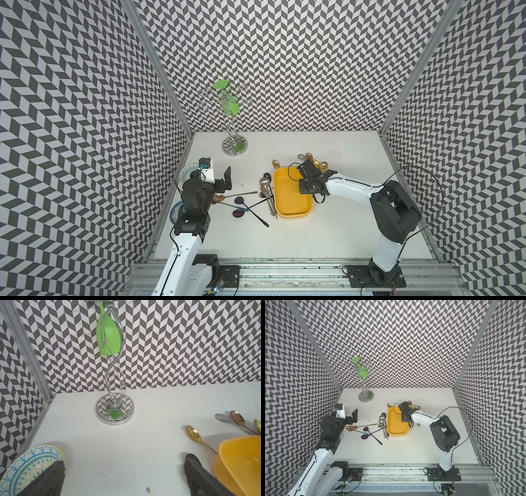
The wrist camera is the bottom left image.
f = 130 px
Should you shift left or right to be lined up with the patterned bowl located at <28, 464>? left
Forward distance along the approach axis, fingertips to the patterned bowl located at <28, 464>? 5.2 in
